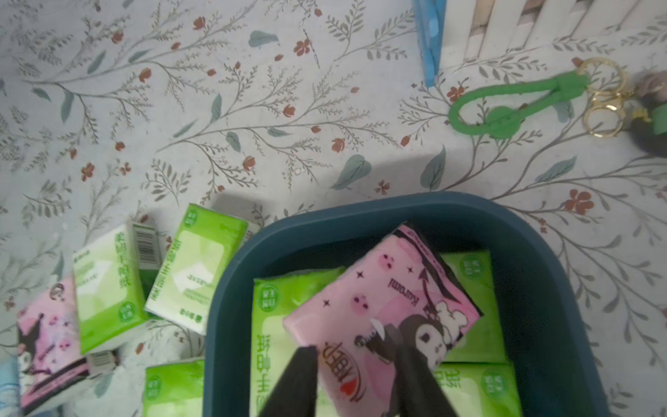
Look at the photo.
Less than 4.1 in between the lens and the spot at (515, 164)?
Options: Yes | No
No
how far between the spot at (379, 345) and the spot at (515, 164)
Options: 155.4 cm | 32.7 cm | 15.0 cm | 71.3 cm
15.0 cm
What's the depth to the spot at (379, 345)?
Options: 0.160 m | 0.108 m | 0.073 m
0.108 m
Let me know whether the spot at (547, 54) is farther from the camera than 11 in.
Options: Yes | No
No
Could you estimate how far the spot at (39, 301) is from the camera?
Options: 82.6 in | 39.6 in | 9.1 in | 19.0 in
9.1 in
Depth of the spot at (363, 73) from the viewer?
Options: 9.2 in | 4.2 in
9.2 in
